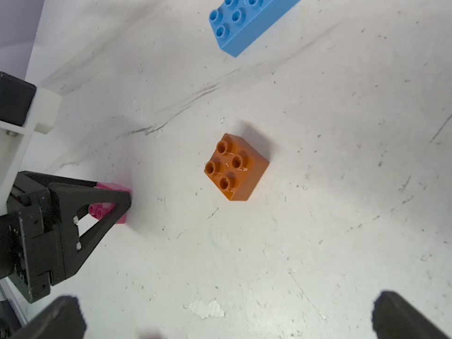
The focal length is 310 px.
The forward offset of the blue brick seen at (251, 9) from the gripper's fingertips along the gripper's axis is 6.8 in.
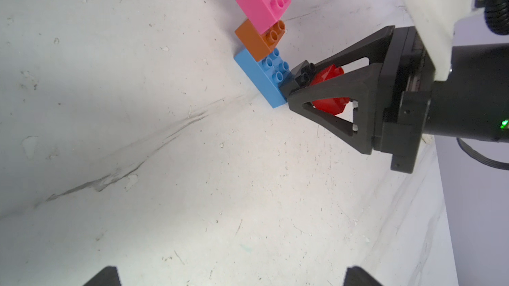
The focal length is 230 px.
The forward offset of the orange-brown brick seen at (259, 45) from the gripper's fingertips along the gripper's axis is 6.0 in.
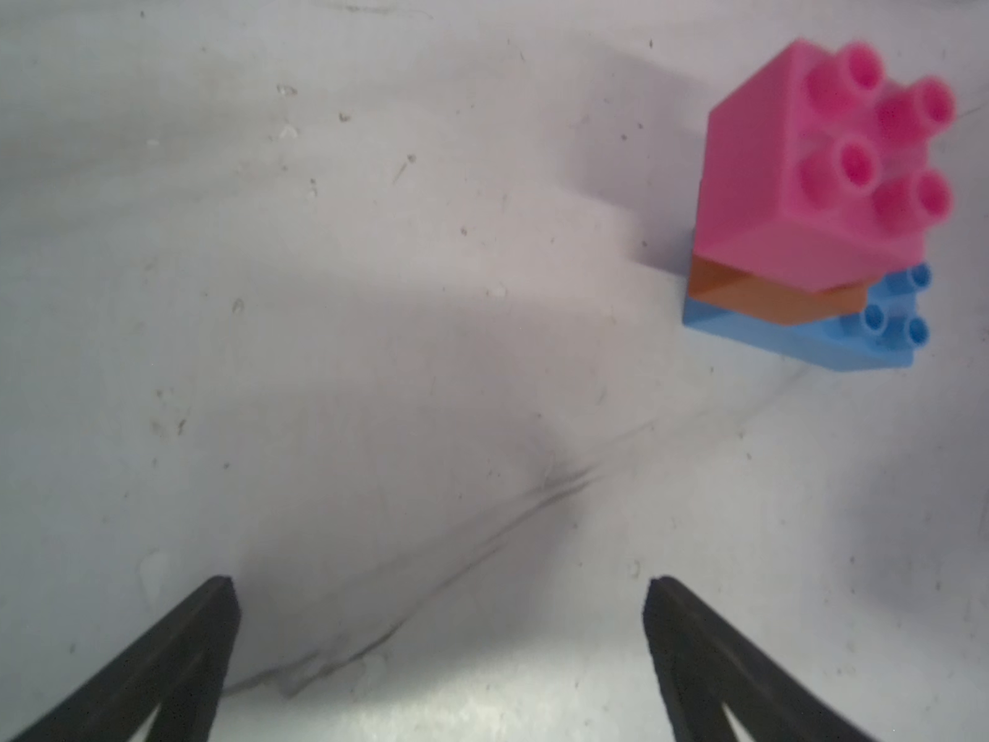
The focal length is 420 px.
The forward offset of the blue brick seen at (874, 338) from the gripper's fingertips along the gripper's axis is 1.9 in.
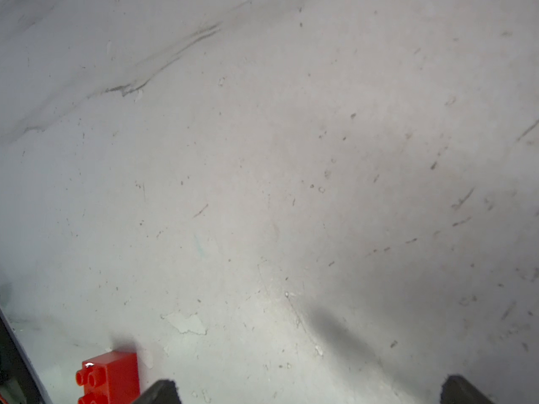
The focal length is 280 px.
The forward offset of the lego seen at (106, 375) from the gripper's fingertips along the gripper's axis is 2.3 in.
